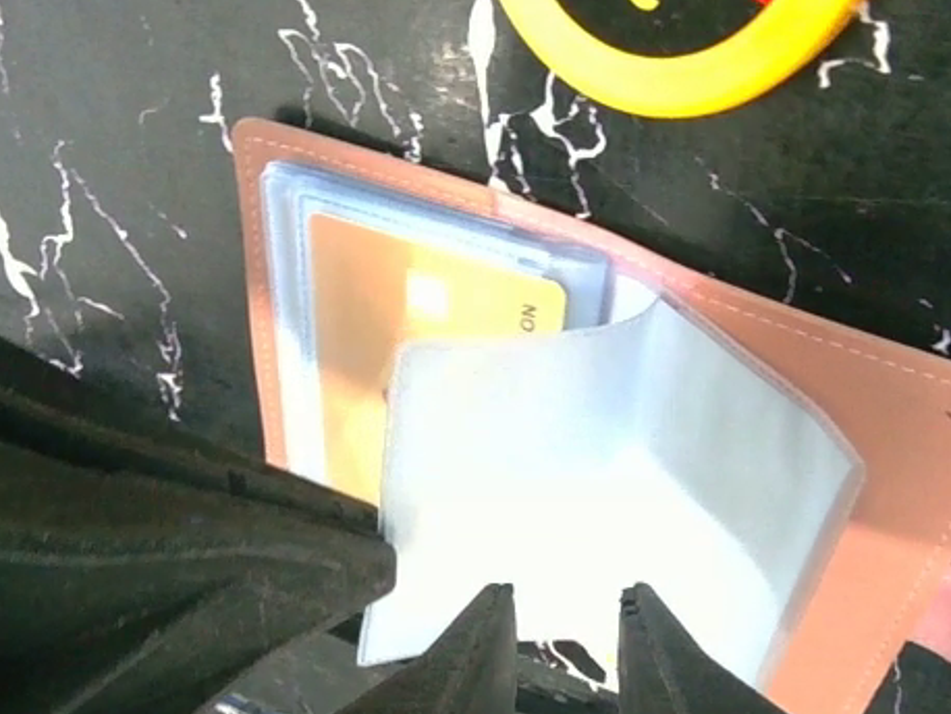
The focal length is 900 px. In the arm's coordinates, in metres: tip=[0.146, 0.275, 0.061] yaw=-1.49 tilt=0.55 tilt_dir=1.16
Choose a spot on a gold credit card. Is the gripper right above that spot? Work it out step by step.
Gold credit card: pixel (405, 291)
Going straight down, the gripper lands at: (604, 550)
Offset right in the image ≈ -0.052 m
Offset up in the image ≈ 0.032 m
Image right, in the arm's axes = (cos(yaw), sin(yaw)) = (cos(-1.49), sin(-1.49)) = (0.081, -0.997)
Image up, in the arm's axes = (-sin(yaw), cos(yaw)) = (0.997, 0.081)
Move = offset right × image right + offset up × image up = -0.052 × (0.081, -0.997) + 0.032 × (0.997, 0.081) = (0.028, 0.054) m
New position = tip + move = (0.146, 0.275) + (0.028, 0.054) = (0.174, 0.329) m
Distance to move = √(0.028² + 0.054²) = 0.061 m
Lined up (within 0.02 m)? 0.061 ≥ 0.02, so no
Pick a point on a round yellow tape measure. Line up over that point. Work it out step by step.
Round yellow tape measure: pixel (698, 84)
Going straight down, the gripper lands at: (604, 550)
Offset right in the image ≈ 0.007 m
Offset up in the image ≈ 0.077 m
Image right, in the arm's axes = (cos(yaw), sin(yaw)) = (cos(-1.49), sin(-1.49)) = (0.081, -0.997)
Image up, in the arm's axes = (-sin(yaw), cos(yaw)) = (0.997, 0.081)
Move = offset right × image right + offset up × image up = 0.007 × (0.081, -0.997) + 0.077 × (0.997, 0.081) = (0.077, -0.001) m
New position = tip + move = (0.146, 0.275) + (0.077, -0.001) = (0.223, 0.274) m
Distance to move = √(0.077² + (-0.001)²) = 0.077 m
Lined up already (within 0.02 m)? 0.077 ≥ 0.02, so no
